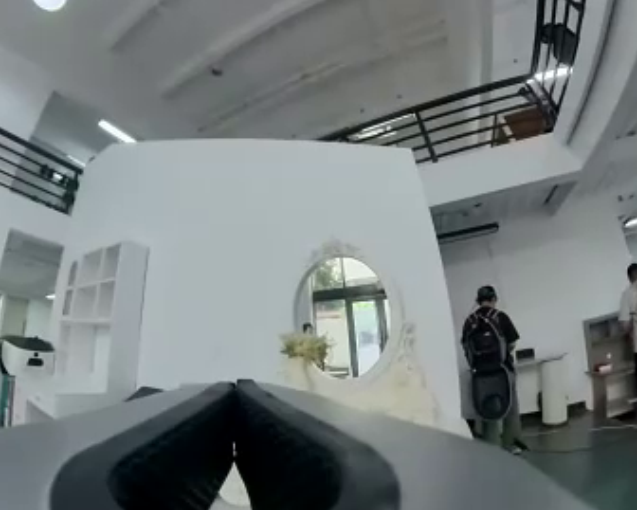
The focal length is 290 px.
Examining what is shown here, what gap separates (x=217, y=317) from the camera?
1.548 meters

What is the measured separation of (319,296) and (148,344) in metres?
1.257

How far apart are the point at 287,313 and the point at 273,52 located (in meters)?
4.871

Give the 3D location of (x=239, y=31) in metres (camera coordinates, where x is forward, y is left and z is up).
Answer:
(3.843, 1.090, 3.724)

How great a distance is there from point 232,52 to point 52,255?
461.8 centimetres

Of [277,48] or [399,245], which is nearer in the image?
[399,245]

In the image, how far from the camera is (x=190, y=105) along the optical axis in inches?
196.21

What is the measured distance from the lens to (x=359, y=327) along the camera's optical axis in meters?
1.298

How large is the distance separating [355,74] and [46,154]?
5.439 metres

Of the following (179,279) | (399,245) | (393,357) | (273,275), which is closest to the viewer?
(393,357)

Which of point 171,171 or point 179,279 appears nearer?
point 179,279

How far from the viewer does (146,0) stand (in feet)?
9.285

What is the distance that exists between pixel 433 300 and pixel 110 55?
5.942 m

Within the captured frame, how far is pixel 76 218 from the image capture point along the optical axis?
2.621 meters

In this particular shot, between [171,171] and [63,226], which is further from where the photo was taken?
[63,226]

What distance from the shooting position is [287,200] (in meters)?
1.599

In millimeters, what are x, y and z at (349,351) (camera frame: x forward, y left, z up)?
(1274, -148, -427)

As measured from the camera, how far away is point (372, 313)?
1293 millimetres

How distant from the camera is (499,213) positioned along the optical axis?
10.741 ft

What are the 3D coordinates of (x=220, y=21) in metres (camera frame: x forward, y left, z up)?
(3.652, 1.364, 3.842)

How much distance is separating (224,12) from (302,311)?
484.6 cm

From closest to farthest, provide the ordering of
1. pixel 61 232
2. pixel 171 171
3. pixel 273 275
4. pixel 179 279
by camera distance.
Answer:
pixel 273 275, pixel 179 279, pixel 171 171, pixel 61 232

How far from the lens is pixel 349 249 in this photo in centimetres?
137.7
